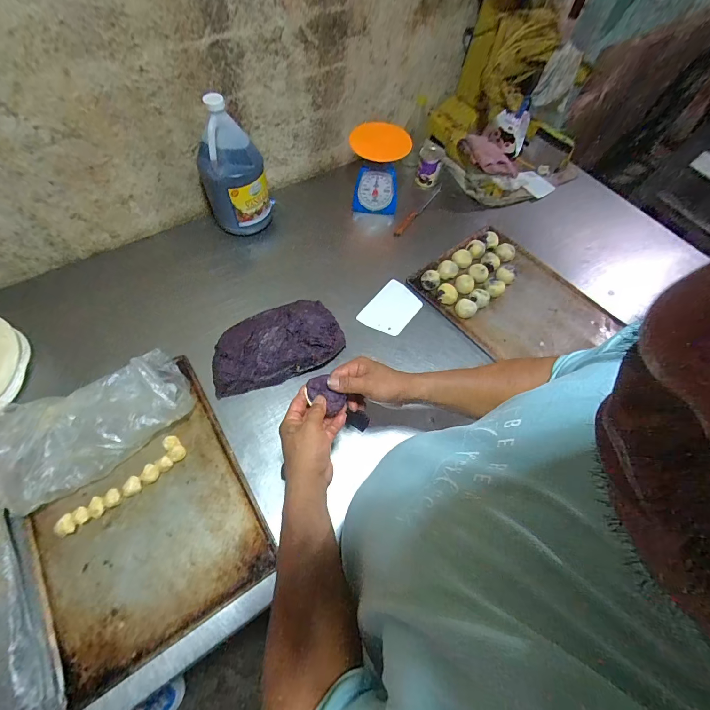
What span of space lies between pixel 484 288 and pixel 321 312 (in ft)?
1.337

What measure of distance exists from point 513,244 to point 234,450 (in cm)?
84.6

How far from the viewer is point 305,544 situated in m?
0.369

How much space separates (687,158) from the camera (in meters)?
1.517

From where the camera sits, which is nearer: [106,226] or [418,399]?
[418,399]

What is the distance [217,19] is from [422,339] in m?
0.751

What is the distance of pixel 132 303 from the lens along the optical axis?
2.851 feet

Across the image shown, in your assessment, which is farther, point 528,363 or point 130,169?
point 130,169

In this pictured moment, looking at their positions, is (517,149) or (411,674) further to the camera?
(517,149)

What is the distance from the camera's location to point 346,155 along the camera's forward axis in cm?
110.9

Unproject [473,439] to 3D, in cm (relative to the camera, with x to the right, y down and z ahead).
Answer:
(11.6, 8.4, 33.8)

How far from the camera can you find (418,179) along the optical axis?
1027mm

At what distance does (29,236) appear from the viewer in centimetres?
75.6

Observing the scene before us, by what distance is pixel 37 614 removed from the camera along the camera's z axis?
0.511 m

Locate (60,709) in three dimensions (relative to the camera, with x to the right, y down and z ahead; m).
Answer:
(-0.402, 0.484, 0.468)

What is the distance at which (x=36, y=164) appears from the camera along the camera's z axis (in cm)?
67.3

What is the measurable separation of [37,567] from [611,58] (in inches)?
87.65

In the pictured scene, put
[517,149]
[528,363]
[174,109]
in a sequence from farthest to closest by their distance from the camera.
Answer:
1. [517,149]
2. [174,109]
3. [528,363]

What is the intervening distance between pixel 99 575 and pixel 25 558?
11.5cm

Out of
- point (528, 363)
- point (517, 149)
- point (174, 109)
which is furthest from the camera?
point (517, 149)

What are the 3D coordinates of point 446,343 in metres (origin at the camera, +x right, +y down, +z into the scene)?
(0.212, -0.027, 0.793)

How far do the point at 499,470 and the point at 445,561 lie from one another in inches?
3.49

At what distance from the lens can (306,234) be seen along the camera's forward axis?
0.947m
